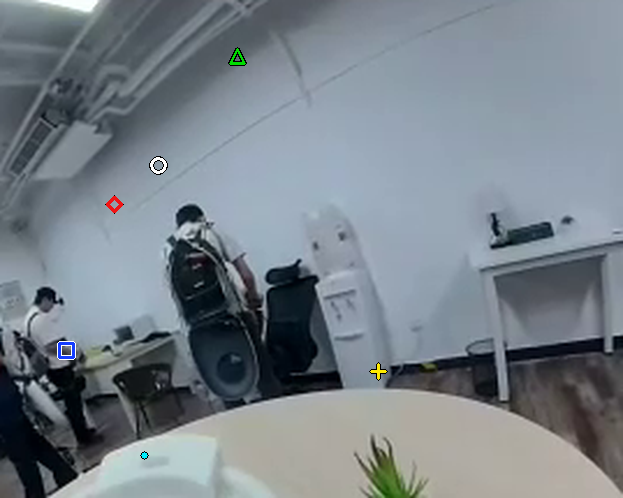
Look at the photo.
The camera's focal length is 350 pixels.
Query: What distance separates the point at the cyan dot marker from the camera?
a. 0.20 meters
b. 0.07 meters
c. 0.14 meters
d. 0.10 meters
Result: b
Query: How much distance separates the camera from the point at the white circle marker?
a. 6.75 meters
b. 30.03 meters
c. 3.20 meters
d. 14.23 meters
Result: c
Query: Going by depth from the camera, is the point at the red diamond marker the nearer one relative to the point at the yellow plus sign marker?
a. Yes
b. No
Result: b
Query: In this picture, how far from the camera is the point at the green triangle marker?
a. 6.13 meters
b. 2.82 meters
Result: b
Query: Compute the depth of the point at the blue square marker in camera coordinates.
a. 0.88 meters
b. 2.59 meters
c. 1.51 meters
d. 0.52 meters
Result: b
